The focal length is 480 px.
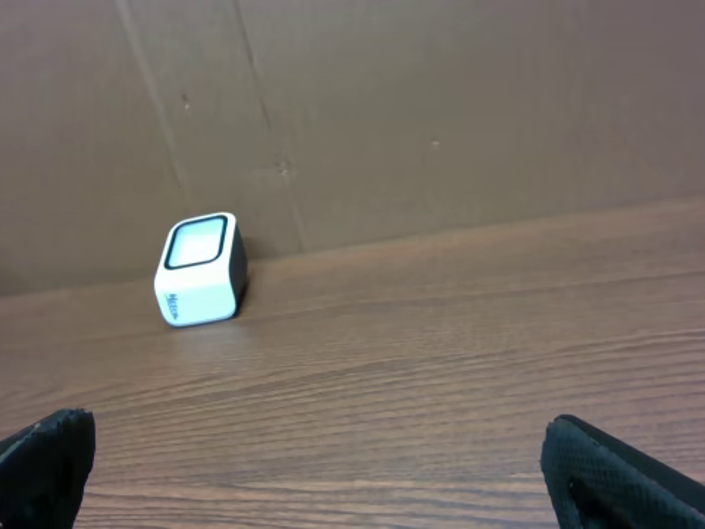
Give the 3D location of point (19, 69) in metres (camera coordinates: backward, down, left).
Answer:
(-0.591, -0.257, 0.440)

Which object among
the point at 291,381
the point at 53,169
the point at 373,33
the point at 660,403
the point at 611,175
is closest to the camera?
the point at 660,403

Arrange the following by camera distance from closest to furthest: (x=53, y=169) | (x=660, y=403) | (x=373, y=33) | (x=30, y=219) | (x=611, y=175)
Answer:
(x=660, y=403), (x=373, y=33), (x=611, y=175), (x=53, y=169), (x=30, y=219)

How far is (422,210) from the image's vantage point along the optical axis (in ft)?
2.019

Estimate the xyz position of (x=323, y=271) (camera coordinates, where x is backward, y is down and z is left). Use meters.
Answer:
(-0.593, 0.008, 0.037)

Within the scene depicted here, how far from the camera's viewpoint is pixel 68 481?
3.31 inches

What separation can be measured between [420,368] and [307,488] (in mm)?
135

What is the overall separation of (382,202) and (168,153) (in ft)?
0.959

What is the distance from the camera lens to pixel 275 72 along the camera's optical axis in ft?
1.835

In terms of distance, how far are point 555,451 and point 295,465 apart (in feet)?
0.871

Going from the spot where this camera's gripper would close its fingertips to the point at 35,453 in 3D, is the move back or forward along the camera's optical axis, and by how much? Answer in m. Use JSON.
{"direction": "back", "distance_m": 0.021}

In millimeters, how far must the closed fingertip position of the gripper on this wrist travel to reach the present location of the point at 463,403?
277

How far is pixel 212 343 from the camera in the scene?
48.9 centimetres

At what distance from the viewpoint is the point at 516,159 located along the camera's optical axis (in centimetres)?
57.5

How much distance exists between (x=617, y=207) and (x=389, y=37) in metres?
0.332

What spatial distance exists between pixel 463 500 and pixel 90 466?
0.789ft

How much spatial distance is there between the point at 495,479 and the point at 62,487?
0.863 ft

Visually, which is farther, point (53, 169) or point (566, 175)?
point (53, 169)

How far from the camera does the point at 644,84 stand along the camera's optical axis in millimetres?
526

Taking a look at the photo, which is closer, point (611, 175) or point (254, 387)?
point (254, 387)

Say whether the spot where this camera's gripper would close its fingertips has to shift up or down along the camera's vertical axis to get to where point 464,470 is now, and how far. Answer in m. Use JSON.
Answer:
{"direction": "down", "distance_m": 0.093}

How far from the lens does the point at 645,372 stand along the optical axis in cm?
34.3

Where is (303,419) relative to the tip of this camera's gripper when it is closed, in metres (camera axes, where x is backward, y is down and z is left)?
(-0.269, 0.084, 0.031)

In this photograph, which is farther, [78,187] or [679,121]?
[78,187]

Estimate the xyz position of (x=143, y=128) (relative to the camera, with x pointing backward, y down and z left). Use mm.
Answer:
(-608, -180, 277)

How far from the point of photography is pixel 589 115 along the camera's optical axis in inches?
21.45

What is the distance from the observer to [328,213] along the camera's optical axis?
0.631 m
